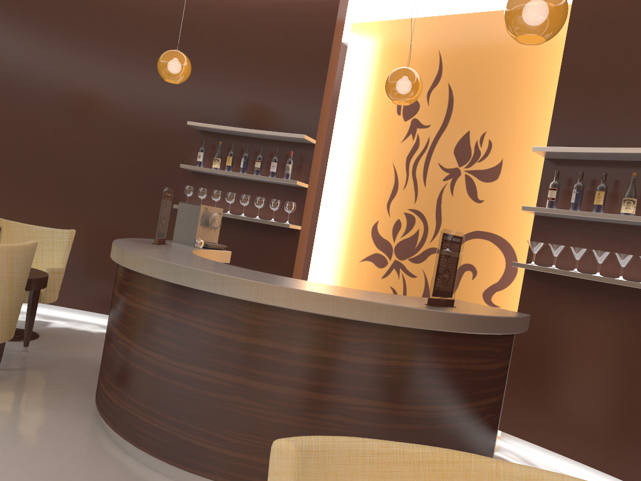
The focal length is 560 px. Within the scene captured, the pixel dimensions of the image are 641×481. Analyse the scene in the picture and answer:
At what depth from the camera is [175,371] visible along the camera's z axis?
2.85m

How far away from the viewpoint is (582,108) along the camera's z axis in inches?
163

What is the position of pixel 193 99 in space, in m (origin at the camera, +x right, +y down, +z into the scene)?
(-1.36, -1.52, 5.96)

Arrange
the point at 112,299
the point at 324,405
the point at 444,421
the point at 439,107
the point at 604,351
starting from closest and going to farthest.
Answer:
1. the point at 324,405
2. the point at 444,421
3. the point at 112,299
4. the point at 604,351
5. the point at 439,107

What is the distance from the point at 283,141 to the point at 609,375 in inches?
141

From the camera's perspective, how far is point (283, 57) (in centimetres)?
571

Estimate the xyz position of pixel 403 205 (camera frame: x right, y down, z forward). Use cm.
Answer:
(87, -36, 579)

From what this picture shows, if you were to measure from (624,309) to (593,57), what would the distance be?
1868mm

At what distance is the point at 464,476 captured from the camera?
1.12 m

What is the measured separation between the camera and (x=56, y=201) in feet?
19.9

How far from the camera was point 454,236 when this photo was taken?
3011mm

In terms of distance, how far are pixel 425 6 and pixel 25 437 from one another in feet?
17.1

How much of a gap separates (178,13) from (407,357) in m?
4.84

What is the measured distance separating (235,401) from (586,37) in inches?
144

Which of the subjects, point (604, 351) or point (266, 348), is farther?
point (604, 351)

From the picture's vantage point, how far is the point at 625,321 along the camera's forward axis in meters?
3.78

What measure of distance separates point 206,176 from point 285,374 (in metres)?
3.64

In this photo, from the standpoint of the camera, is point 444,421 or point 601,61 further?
point 601,61

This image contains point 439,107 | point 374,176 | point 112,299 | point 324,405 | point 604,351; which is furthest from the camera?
point 374,176

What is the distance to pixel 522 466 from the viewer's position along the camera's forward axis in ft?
3.68

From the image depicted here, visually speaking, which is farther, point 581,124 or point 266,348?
point 581,124

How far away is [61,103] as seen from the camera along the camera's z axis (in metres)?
6.03

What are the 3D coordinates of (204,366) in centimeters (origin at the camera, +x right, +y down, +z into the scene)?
(-58, 63, 278)
